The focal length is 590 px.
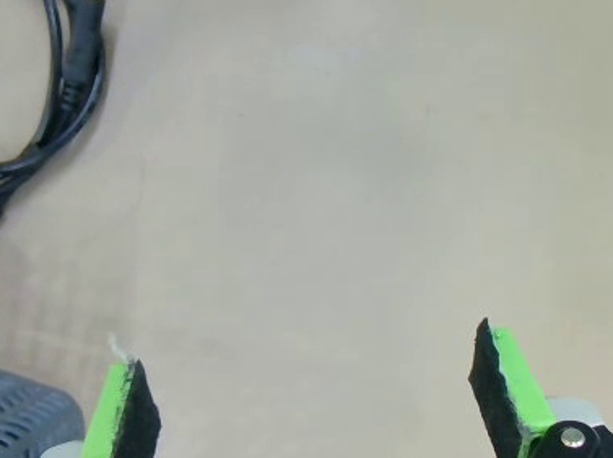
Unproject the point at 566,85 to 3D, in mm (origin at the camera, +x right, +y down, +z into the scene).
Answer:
(148, -82, 307)

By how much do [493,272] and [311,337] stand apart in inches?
4.06

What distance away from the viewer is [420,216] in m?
0.305

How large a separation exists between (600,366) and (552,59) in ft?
0.588

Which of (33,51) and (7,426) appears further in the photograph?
(33,51)

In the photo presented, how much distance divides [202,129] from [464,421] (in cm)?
21.2

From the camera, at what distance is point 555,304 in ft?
1.003

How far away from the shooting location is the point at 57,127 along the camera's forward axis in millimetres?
287

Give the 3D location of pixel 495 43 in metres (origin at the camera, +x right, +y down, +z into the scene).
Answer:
(0.105, -0.104, 0.307)

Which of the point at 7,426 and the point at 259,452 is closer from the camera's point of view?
the point at 7,426

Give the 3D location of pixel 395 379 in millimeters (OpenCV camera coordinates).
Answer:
(47, 80, 304)

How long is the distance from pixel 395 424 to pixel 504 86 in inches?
7.64

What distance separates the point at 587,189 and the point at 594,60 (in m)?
0.077

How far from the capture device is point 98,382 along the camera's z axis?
30.3 cm

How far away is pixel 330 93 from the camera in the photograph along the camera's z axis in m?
0.305

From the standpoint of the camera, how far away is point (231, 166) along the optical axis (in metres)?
0.304

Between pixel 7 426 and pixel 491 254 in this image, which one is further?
pixel 491 254

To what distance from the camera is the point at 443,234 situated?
30.5 centimetres

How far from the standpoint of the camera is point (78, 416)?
0.298 m

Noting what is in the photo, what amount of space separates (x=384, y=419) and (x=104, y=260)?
6.76 inches

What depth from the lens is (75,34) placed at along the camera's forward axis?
274mm
